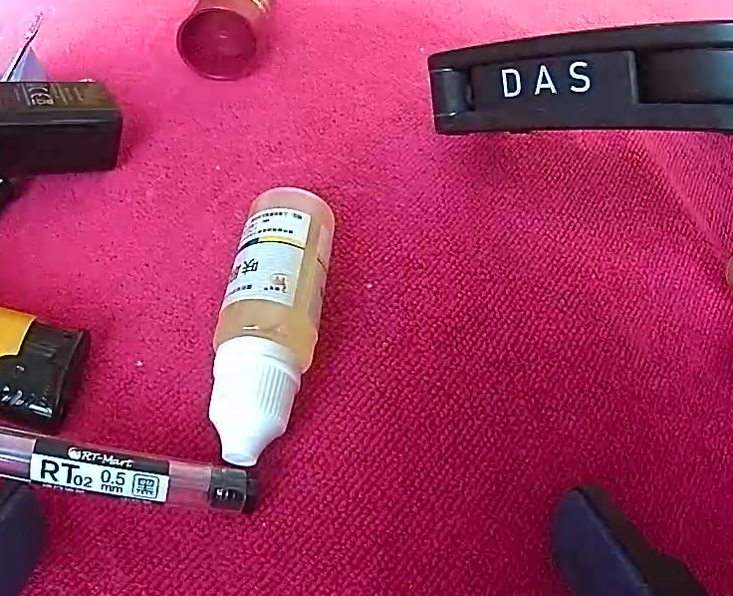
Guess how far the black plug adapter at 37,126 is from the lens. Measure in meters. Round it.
Around 0.15 m.
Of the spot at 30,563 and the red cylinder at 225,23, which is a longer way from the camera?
The red cylinder at 225,23.
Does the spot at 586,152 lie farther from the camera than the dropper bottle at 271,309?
Yep.
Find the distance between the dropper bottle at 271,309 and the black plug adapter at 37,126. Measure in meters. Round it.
Around 0.09 m.
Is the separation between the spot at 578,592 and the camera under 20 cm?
Yep.
